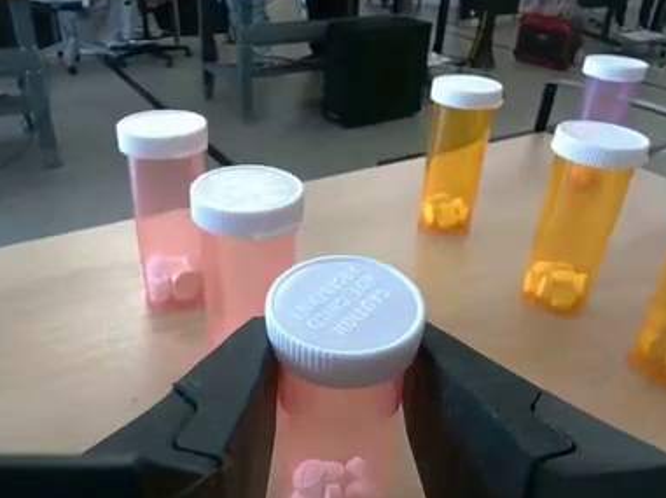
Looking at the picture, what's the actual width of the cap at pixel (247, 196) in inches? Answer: 1.0 inches
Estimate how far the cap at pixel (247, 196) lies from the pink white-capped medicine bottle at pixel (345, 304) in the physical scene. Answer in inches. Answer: 1.8 inches
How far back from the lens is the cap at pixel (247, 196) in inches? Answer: 5.2 inches
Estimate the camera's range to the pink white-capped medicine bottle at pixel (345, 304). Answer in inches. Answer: 3.8 inches
